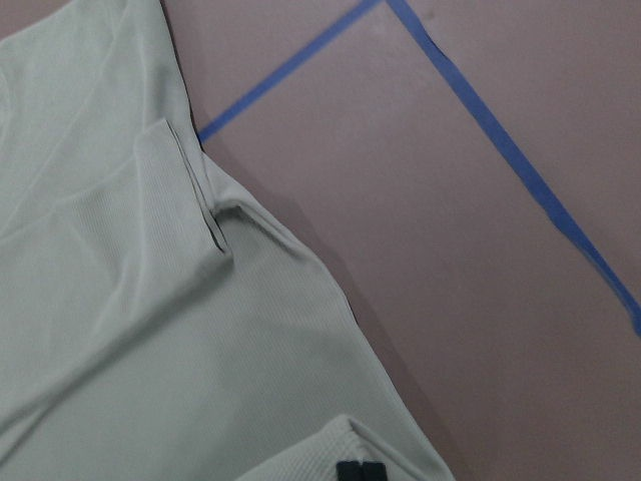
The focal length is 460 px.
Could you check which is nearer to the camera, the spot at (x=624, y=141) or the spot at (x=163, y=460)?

the spot at (x=624, y=141)

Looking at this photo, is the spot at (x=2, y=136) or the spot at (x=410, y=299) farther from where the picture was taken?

the spot at (x=2, y=136)

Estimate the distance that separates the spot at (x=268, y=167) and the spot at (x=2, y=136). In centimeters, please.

28.2 cm

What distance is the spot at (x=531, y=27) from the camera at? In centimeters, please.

28.0 cm

